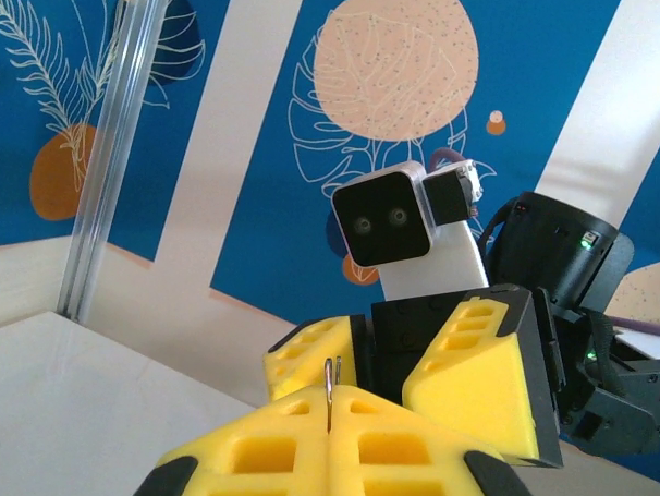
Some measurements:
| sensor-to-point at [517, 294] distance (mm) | 156 |
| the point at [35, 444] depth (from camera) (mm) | 461 |
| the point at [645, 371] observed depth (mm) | 252 |
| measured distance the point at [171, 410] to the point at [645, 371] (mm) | 552 |
